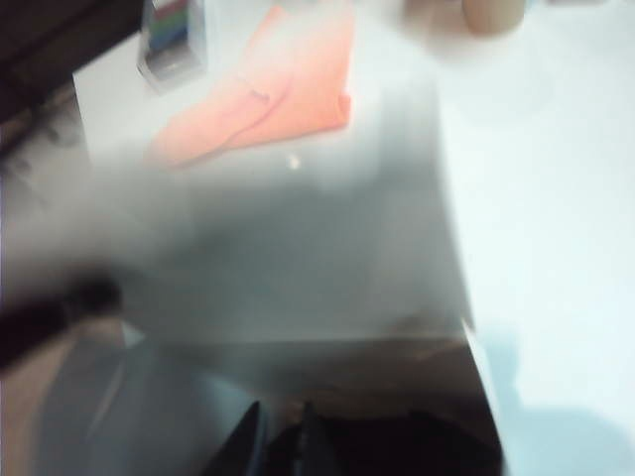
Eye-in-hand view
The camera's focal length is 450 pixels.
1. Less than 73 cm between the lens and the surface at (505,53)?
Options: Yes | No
Yes
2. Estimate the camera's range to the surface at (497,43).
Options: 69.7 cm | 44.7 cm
44.7 cm
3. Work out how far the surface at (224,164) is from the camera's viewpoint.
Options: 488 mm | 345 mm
488 mm
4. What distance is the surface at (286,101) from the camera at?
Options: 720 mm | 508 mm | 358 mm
508 mm
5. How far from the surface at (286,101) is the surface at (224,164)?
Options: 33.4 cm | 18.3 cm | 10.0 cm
10.0 cm
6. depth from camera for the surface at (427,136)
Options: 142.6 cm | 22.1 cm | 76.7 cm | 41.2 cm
41.2 cm
